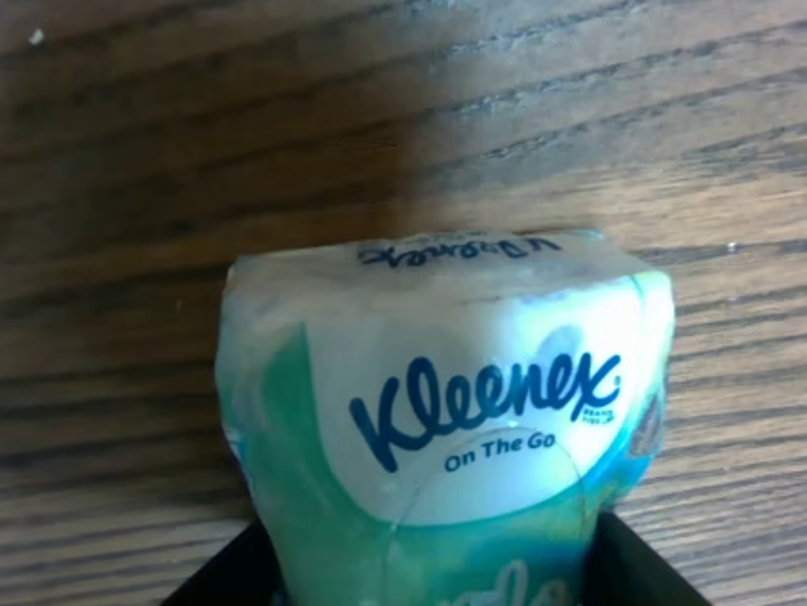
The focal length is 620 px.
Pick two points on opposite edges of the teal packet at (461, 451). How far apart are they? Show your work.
Actual size ≈ 5.1 cm
Edges: (234, 451), (656, 451)
Size in the image = 656 − 234 = 422 px
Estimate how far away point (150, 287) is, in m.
0.085
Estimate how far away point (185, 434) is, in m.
0.094
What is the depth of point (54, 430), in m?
0.091
